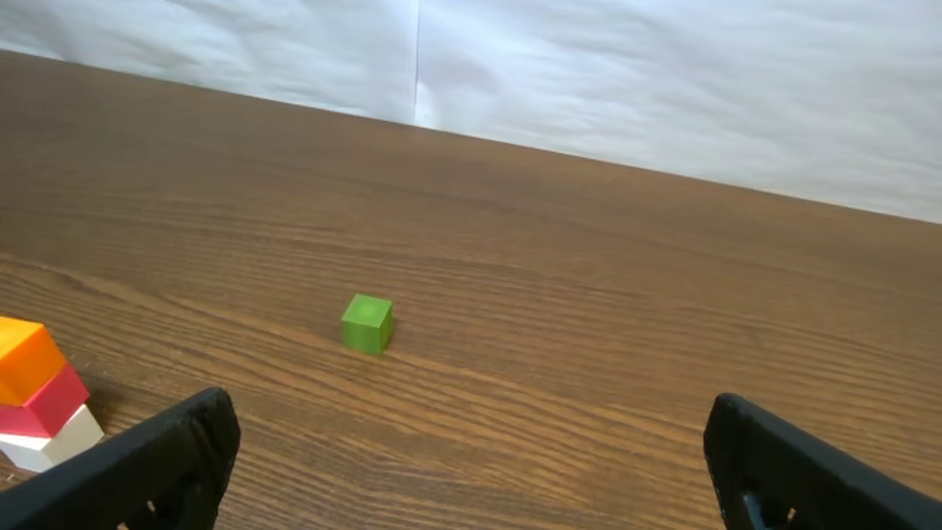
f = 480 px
**Question:** Which side would I find the green cube @ 368,317 on relative to my fingers, left or right?
**Answer:** In the photo, the green cube @ 368,317 is found to the left of the gripper.

**Question:** Could you tell me how far to the left or right the orange cube @ 34,361 is from the fingers?
**Answer:** In the left-right direction, the orange cube @ 34,361 is displaced from the claw by 19.6 cm to the left.

**Question:** How far in front of the tool tip does the green cube @ 368,317 sit along the approach axis, ignoring sideways offset?
**Answer:** Looking down the gripper's axis, the fingertips are behind the green cube @ 368,317 by 19.2 cm.

